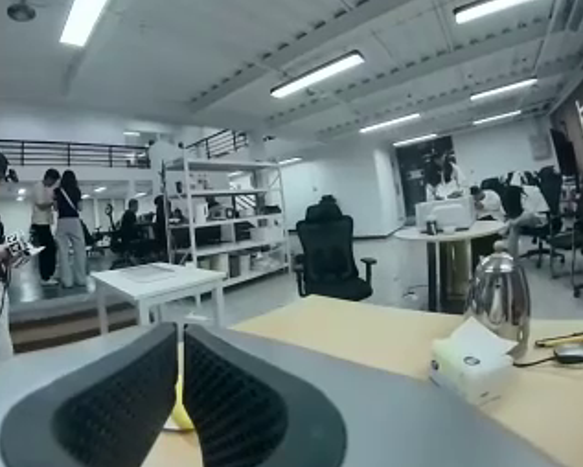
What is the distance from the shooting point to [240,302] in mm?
3455

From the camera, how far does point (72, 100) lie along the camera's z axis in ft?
7.498

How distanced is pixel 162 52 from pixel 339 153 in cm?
406.1

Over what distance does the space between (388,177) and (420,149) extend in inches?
33.06

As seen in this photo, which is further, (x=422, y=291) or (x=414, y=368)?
(x=422, y=291)

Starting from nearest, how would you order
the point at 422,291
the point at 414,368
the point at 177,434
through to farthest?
the point at 177,434
the point at 414,368
the point at 422,291

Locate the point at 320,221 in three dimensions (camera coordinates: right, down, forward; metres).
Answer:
(0.270, -0.106, 2.651)

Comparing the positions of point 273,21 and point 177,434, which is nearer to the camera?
point 177,434

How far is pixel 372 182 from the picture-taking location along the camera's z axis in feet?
18.435

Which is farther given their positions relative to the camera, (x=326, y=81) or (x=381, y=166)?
(x=381, y=166)

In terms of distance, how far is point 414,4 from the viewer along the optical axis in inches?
80.40

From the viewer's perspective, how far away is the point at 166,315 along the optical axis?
2863 millimetres

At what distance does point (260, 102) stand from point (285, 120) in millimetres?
776

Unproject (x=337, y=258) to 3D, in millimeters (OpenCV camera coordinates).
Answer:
(405, 219, 2584)

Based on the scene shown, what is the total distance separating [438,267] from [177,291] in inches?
87.30

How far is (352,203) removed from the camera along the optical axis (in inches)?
229.14

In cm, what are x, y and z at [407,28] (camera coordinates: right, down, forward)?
(144.7, -213.0, 268.7)

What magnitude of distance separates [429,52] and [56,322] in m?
5.419

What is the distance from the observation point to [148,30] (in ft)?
5.972

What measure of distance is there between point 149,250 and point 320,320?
3.788 meters

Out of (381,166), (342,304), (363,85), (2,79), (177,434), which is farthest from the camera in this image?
(381,166)

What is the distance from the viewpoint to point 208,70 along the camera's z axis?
2.831 meters

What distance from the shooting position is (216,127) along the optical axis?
414.4 centimetres
